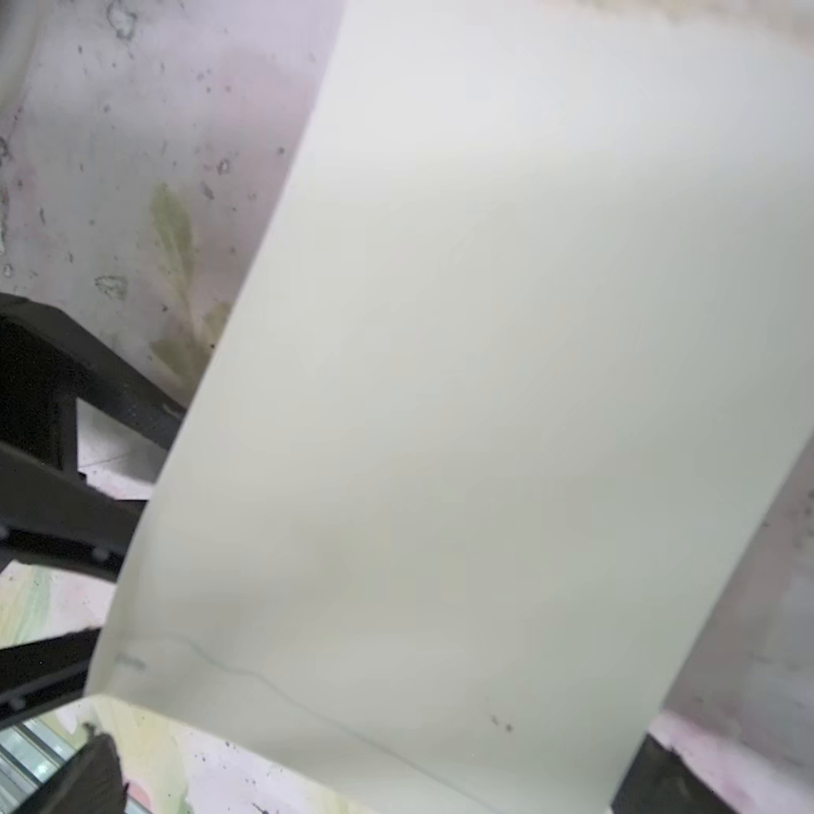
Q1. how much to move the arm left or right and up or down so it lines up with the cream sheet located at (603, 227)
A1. Right 1.6 inches, up 3.2 inches

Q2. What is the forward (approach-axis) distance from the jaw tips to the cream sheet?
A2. 1.3 inches

